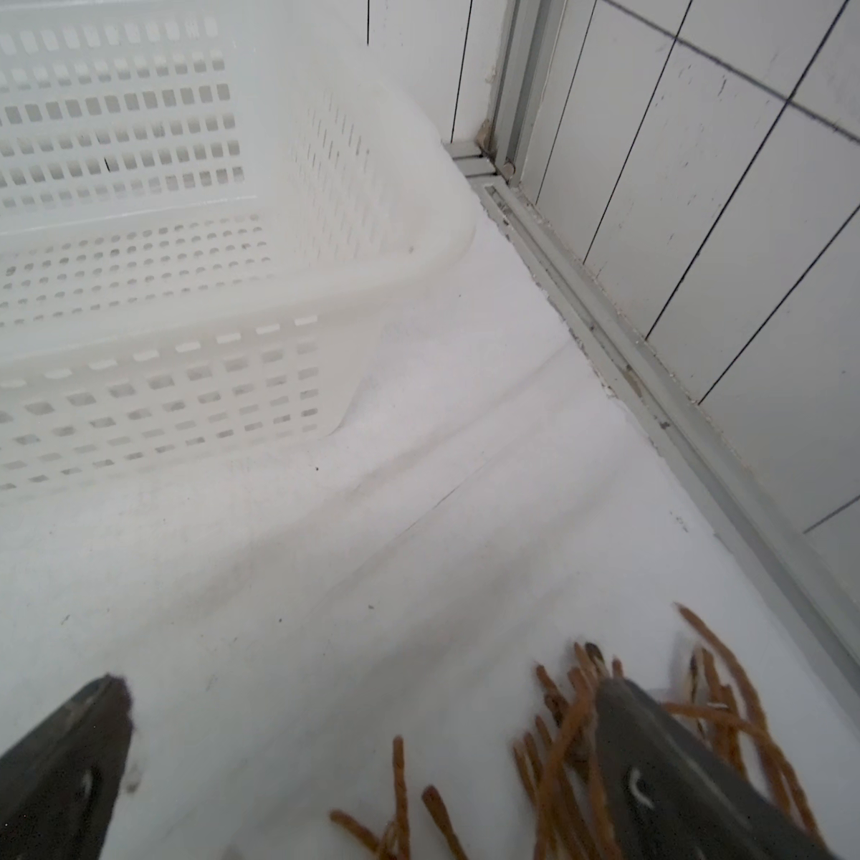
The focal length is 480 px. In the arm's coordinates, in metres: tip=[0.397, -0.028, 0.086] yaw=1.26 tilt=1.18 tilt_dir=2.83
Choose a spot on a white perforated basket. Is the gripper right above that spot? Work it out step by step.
White perforated basket: at (26, 417)
Spot straight below the gripper: (366, 765)
Gap right in the picture ≈ -0.106 m
Gap up in the picture ≈ 0.074 m
Picture right, in the arm's axes = (cos(yaw), sin(yaw)) = (cos(1.26), sin(1.26)) = (0.306, 0.952)
Picture up, in the arm's axes = (-sin(yaw), cos(yaw)) = (-0.952, 0.306)
Move = gap right * picture right + gap up * picture up = -0.106 * (0.306, 0.952) + 0.074 * (-0.952, 0.306) = (-0.103, -0.078) m
Target = tip + move = (0.397, -0.028) + (-0.103, -0.078) = (0.294, -0.106) m
Distance to move = sqrt((-0.103)^2 + (-0.078)^2) = 0.129 m
Lined up (within 0.02 m)? 0.129 >= 0.02, so no
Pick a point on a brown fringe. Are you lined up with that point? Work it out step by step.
Brown fringe: at (567, 732)
Spot straight below the gripper: (366, 765)
Gap right in the picture ≈ 0.061 m
Gap up in the picture ≈ 0.008 m
Picture right, in the arm's axes = (cos(yaw), sin(yaw)) = (cos(1.26), sin(1.26)) = (0.306, 0.952)
Picture up, in the arm's axes = (-sin(yaw), cos(yaw)) = (-0.952, 0.306)
Move = gap right * picture right + gap up * picture up = 0.061 * (0.306, 0.952) + 0.008 * (-0.952, 0.306) = (0.011, 0.061) m
Target = tip + move = (0.397, -0.028) + (0.011, 0.061) = (0.408, 0.033) m
Distance to move = sqrt(0.011^2 + 0.061^2) = 0.062 m
Lined up (within 0.02 m)? 0.062 >= 0.02, so no
